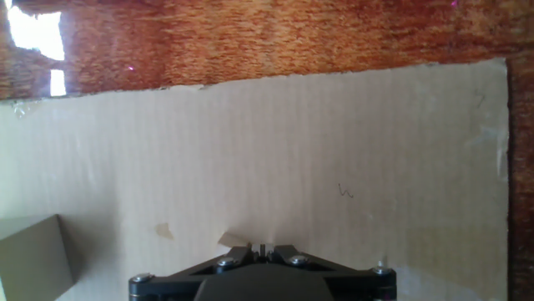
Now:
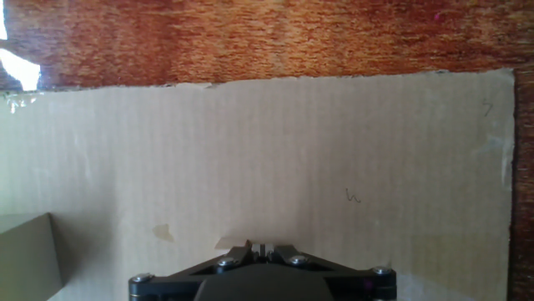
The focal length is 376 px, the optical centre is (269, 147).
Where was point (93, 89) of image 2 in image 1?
[92, 94]
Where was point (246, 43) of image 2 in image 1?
[236, 44]
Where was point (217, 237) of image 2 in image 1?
[217, 234]
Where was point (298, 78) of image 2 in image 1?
[287, 76]
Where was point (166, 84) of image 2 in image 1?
[161, 88]
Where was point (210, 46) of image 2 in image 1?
[202, 48]
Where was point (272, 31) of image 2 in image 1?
[261, 31]
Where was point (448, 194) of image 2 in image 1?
[442, 187]
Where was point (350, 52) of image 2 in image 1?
[338, 48]
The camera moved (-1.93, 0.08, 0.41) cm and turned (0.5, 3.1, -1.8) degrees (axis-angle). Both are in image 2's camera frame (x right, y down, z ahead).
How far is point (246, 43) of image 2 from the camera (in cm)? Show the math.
Match in image 1: (236, 44)
Lens distortion: small
Corrected for the turn = (236, 44) rotated by (-0.5, -3.1, 1.8) degrees = (219, 46)
Disparity in x = 219 - 246 = -27 px
Pixels from centre = 219 - 269 = -50 px
Depth = (focal length * move right - pixels from centre * move ahead) / disparity = (376 * (-1.93) - (-50) * 0.41) / (-27) = (-725.68 - (-20.5)) / (-27) = -705.18 / (-27) = 26.1 cm
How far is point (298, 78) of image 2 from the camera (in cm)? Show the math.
Match in image 1: (287, 76)
Lens distortion: small
Corrected for the turn = (287, 76) rotated by (-0.5, -3.1, 1.8) degrees = (269, 80)
Disparity in x = 269 - 298 = -29 px
Pixels from centre = 269 - 269 = 0 px
Depth = (focal length * move right - pixels from centre * move ahead) / disparity = (376 * (-1.93) - 0 * 0.41) / (-29) = (-725.68 - 0) / (-29) = -725.68 / (-29) = 25.0 cm
